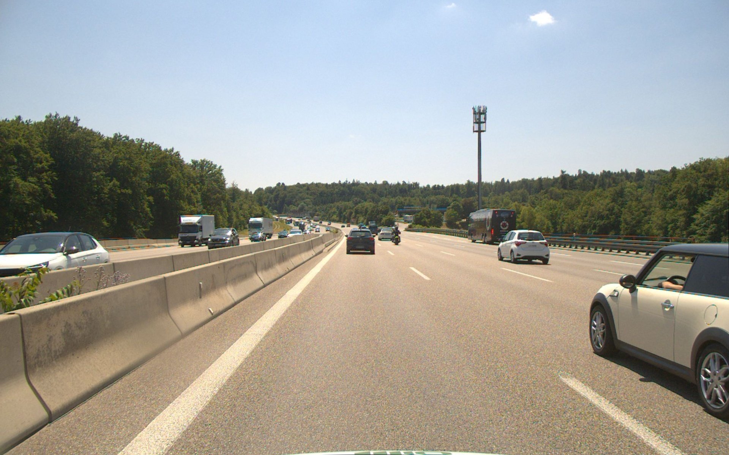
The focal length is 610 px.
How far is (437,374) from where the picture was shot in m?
6.35

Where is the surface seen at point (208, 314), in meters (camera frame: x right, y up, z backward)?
(-2.52, -1.35, -9.55)

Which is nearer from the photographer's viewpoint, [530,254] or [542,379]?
[542,379]

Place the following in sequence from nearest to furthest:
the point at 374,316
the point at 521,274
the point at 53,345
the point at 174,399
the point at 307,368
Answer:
the point at 53,345
the point at 174,399
the point at 307,368
the point at 374,316
the point at 521,274

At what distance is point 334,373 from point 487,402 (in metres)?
1.73

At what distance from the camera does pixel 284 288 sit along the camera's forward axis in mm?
14888

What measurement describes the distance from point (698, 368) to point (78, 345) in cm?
559

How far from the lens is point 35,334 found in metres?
4.79

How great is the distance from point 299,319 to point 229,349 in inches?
101

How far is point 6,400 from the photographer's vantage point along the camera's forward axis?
431cm

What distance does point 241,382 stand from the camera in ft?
19.7

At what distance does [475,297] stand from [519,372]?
699 centimetres

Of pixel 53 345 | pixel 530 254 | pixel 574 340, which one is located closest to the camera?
pixel 53 345

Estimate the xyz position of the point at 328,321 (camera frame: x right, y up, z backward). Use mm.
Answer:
(-670, -1500, -9862)

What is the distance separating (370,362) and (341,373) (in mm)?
654

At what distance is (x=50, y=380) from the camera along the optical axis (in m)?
4.82

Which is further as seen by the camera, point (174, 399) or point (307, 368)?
point (307, 368)

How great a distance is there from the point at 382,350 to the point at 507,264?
2001 centimetres

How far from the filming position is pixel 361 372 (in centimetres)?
647

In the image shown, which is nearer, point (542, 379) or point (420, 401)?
point (420, 401)

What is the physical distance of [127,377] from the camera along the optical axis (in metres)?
6.05

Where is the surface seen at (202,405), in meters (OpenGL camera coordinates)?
(-1.43, -1.47, -5.20)

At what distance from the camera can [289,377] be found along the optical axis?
624 cm
